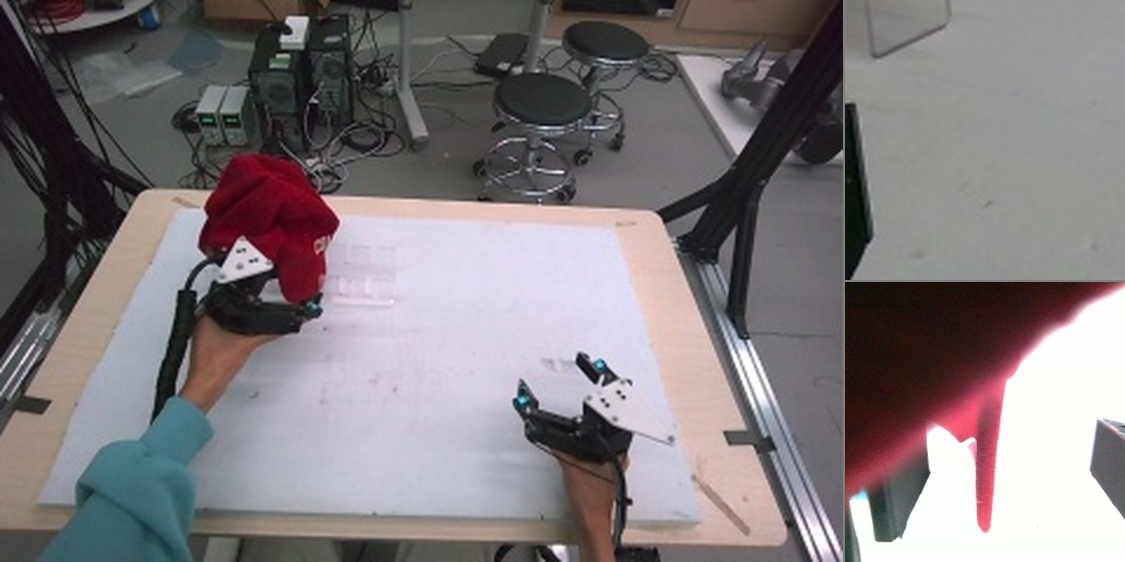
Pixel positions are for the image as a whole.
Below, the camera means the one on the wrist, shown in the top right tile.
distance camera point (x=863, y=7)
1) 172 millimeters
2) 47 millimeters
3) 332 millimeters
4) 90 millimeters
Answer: 3) 332 millimeters
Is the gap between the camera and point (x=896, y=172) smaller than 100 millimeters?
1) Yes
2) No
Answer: 2) No
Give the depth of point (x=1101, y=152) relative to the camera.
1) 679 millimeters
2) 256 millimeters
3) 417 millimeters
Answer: 2) 256 millimeters
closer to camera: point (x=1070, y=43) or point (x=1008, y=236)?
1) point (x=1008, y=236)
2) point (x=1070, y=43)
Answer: 1) point (x=1008, y=236)
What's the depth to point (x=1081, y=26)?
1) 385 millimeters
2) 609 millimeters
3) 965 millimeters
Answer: 1) 385 millimeters
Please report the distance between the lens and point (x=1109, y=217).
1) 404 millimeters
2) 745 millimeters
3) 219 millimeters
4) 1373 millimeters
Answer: 3) 219 millimeters
